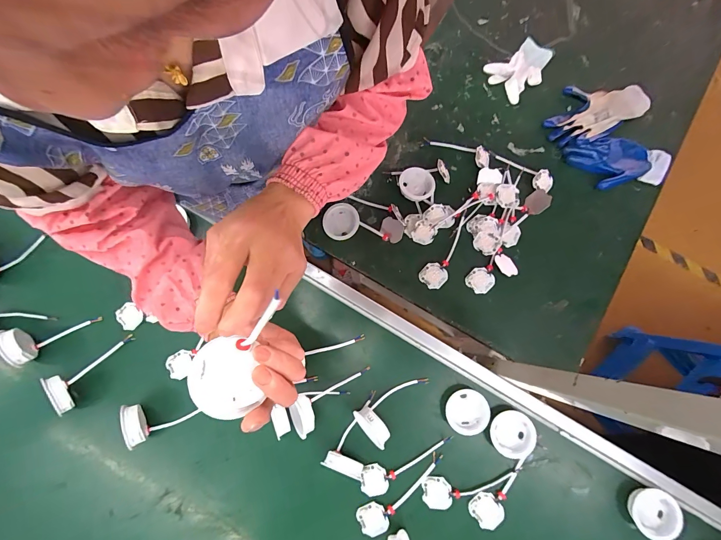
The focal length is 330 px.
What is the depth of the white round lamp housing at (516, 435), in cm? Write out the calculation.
Edges: (513, 410), (513, 459)
True size ≈ 8.5 cm
Apparent size = 459 - 410 = 49 px
Distance from the camera = focal length × true size / apparent size = 330 × 8.5 / 49 = 57.2 cm
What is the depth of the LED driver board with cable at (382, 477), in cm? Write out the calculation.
Edges: (361, 470), (449, 440)
True size ≈ 15.9 cm
Apparent size = √((449 - 361)² + (470 - 440)²) = 93 px
Distance from the camera = focal length × true size / apparent size = 330 × 15.9 / 93 = 56.4 cm
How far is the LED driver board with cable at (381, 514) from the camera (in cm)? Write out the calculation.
Edges: (356, 518), (442, 456)
True size ≈ 18.1 cm
Apparent size = √((442 - 356)² + (518 - 456)²) = 106 px
Distance from the camera = focal length × true size / apparent size = 330 × 18.1 / 106 = 56.3 cm
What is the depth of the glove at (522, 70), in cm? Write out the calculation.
Edges: (505, 91), (553, 50)
True size ≈ 13.8 cm
Apparent size = √((553 - 505)² + (91 - 50)²) = 63 px
Distance from the camera = focal length × true size / apparent size = 330 × 13.8 / 63 = 72.3 cm
